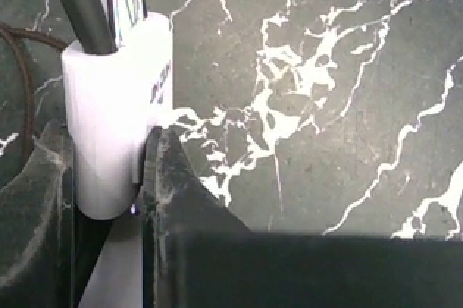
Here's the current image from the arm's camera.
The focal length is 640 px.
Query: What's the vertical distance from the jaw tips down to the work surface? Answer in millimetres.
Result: ~205 mm
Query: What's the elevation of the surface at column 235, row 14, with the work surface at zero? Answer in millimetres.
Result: ~0 mm
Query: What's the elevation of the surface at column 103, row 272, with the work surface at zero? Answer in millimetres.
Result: ~210 mm
